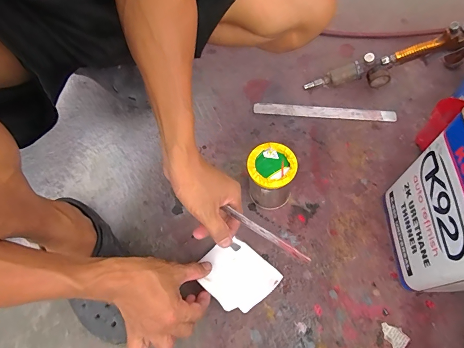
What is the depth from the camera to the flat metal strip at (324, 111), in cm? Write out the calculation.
Edge pixels: (252, 108), (396, 117)
Real span across the line of sight: about 29.7 cm
Apparent span = sqrt((396 - 252)^2 + (117 - 108)^2) = 144 px
Focal length: about 320 px
Distance from the camera = focal length * real span / apparent span = 320 * 29.7 / 144 = 66.0 cm
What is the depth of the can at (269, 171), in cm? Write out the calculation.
Edge pixels: (272, 142), (272, 209)
Real span across the line of sight: about 11.4 cm
Apparent span = 209 - 142 = 67 px
Distance from the camera = focal length * real span / apparent span = 320 * 11.4 / 67 = 54.4 cm
